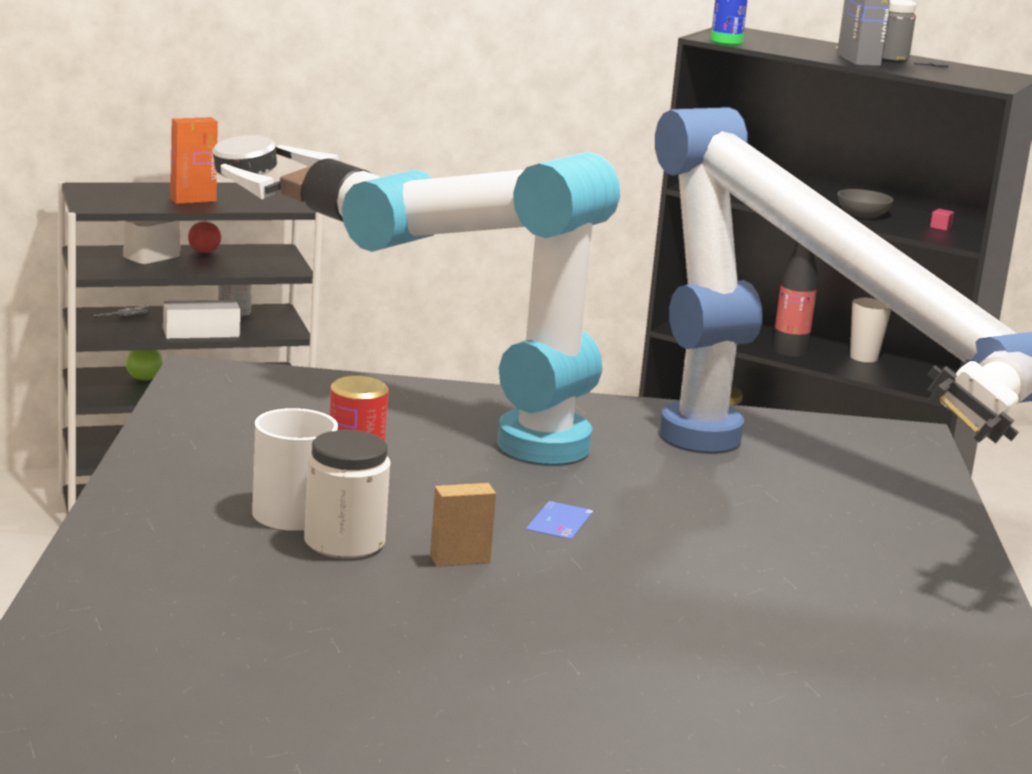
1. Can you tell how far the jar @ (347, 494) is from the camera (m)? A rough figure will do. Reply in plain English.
Depth: 2.0 m.
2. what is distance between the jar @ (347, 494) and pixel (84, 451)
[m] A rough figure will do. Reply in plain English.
Around 2.3 m.
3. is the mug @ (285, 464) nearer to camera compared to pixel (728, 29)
Yes.
